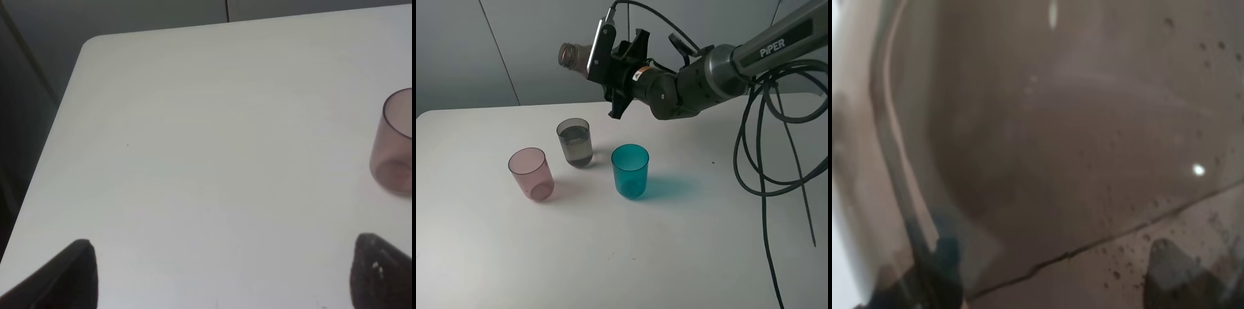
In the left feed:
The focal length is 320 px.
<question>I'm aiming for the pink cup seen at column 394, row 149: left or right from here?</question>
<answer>My answer: right.</answer>
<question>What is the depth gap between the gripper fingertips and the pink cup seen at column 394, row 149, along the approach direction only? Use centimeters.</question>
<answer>Roughly 21.1 cm ahead of the tips.</answer>
